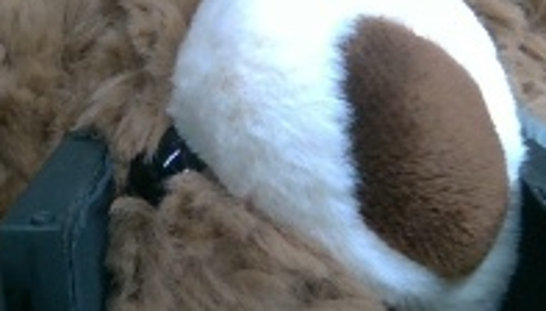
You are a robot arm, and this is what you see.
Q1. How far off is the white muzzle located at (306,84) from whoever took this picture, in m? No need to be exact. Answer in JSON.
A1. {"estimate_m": 0.08}

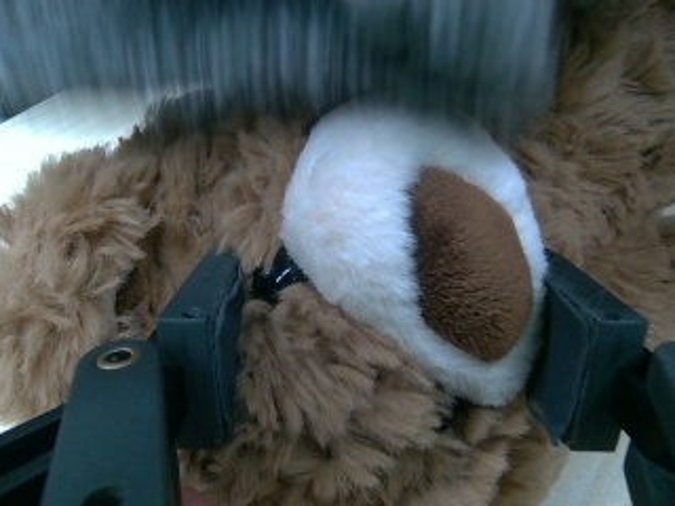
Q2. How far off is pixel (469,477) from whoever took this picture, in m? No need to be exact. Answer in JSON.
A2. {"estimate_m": 0.09}

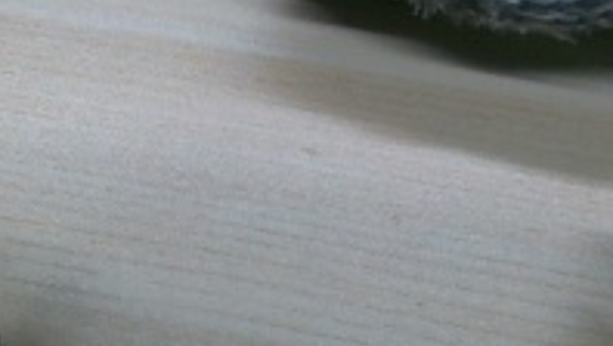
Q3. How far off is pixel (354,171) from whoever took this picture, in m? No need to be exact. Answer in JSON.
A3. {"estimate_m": 0.12}

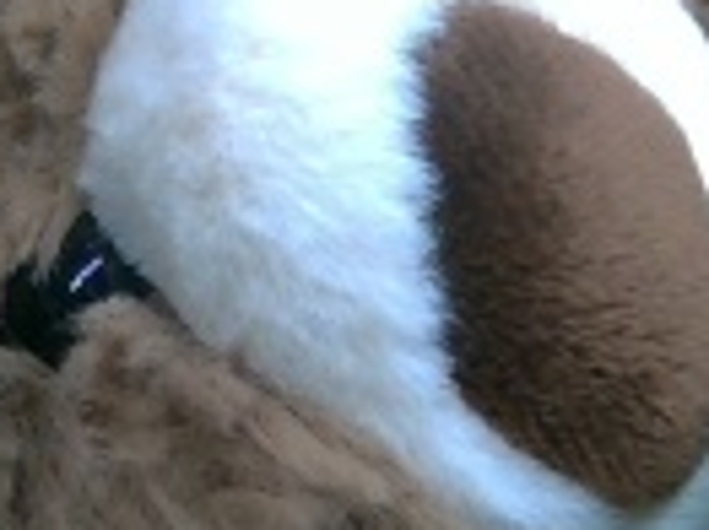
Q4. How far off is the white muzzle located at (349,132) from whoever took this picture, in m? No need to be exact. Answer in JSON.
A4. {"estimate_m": 0.08}

